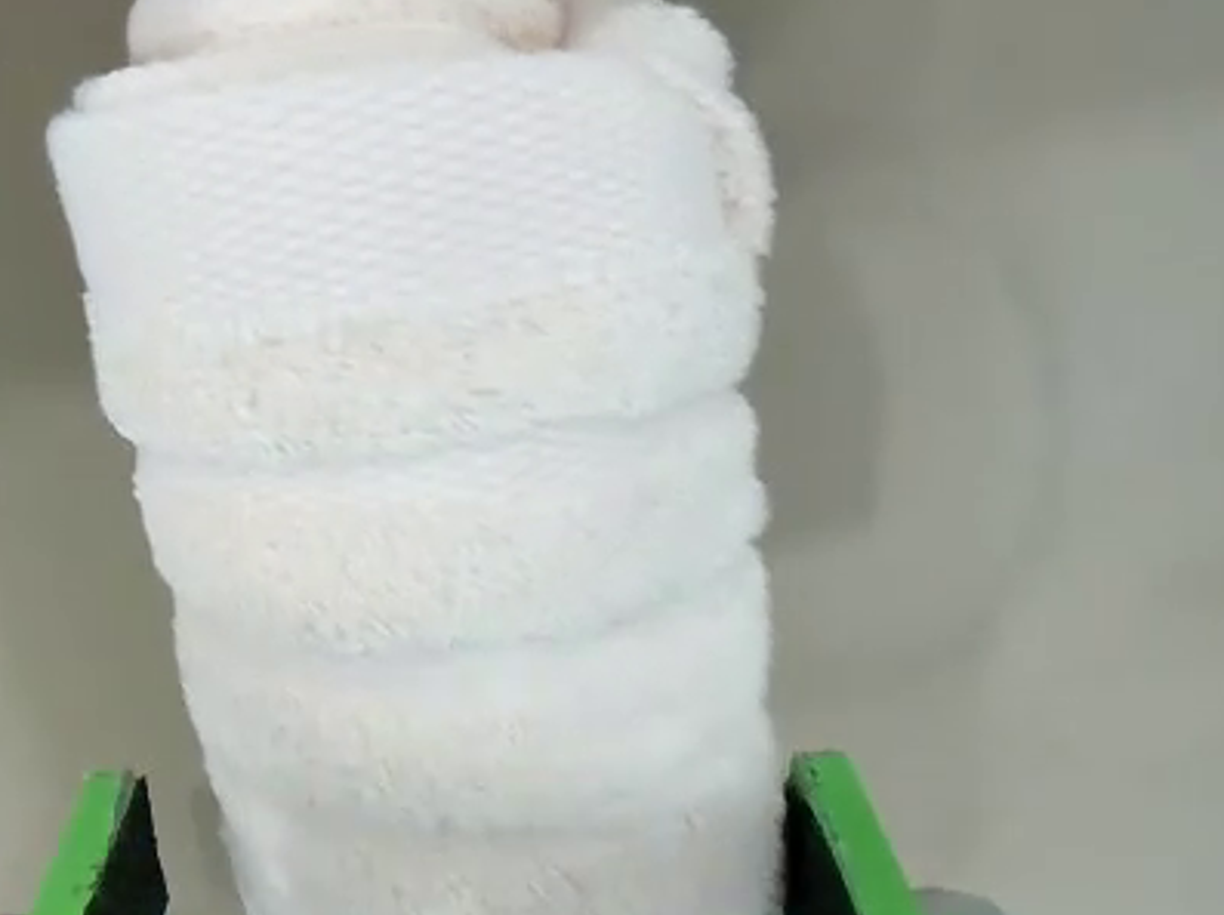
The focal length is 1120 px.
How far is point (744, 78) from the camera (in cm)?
14.9
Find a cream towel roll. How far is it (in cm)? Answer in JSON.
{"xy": [470, 617], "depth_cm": 10.3}
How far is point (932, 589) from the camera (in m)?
0.178
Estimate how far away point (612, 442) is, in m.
0.101
